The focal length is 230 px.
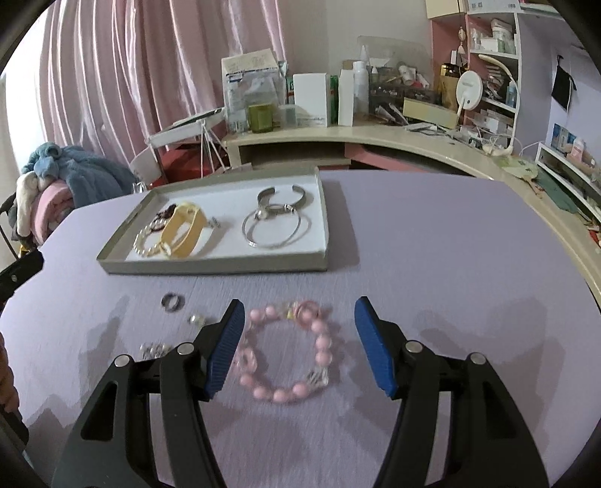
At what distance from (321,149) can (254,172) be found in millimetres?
445

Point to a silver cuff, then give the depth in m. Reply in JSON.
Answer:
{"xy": [282, 193], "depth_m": 0.327}

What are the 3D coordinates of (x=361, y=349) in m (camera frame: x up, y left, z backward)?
(-0.079, -0.046, -0.156)

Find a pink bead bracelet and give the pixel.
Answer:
(287, 356)

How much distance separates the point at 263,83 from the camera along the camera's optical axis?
60.7 centimetres

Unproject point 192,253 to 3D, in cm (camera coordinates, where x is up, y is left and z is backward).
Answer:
(-1.2, 12.5, -25.0)

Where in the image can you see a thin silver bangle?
(275, 228)

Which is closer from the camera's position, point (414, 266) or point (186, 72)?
point (414, 266)

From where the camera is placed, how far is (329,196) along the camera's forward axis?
1.045 feet

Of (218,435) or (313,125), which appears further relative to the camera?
(313,125)

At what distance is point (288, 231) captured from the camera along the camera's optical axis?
0.869 feet

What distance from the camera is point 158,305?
0.646 ft

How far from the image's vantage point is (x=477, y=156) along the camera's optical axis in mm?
495

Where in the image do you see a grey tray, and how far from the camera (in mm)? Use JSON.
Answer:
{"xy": [210, 267], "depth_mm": 212}

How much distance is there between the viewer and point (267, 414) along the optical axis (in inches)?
4.87

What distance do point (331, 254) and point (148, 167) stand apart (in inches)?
26.32

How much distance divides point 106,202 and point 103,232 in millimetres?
177

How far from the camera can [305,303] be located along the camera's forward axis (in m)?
0.180

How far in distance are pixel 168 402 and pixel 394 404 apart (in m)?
0.141

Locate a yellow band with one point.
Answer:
(182, 228)

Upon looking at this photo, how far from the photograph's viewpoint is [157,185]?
662 millimetres

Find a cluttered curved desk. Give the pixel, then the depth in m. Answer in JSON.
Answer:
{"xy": [375, 136], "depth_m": 0.599}
